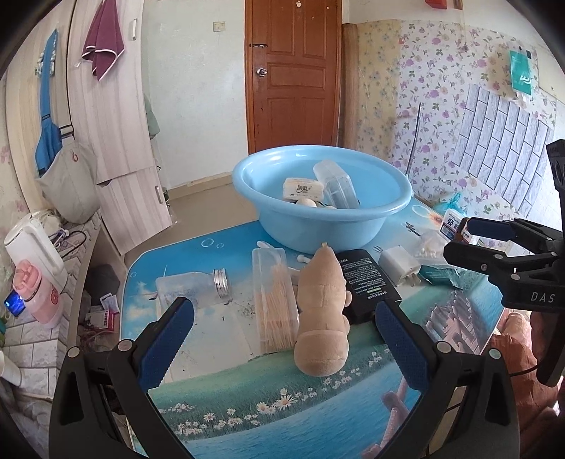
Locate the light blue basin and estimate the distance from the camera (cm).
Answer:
(318, 230), 22.9 cm

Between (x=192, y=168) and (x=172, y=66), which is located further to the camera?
(x=192, y=168)

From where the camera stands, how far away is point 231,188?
162.0cm

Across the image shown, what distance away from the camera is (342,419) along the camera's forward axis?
12.5cm

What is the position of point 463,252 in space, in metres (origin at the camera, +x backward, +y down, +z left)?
(-0.118, 0.012, -0.131)

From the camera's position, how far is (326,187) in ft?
0.767

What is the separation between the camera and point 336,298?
0.176 m

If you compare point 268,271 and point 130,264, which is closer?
point 268,271

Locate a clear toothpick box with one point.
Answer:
(274, 300)

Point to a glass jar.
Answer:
(198, 286)

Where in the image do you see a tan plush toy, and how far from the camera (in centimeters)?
(321, 318), 16.2 centimeters

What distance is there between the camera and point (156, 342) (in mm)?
67

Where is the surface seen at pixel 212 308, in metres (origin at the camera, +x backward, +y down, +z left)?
(-0.220, 0.079, 0.078)

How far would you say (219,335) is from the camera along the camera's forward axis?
194 millimetres

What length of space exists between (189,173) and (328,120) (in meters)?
1.293

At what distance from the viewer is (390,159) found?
152.7 cm

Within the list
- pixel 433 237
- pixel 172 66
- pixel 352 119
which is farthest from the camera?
pixel 352 119

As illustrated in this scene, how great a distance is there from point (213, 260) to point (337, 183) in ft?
0.611

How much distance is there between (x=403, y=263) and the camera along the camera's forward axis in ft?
0.759

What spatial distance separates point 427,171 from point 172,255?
1613 millimetres

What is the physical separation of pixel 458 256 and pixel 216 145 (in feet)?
5.372
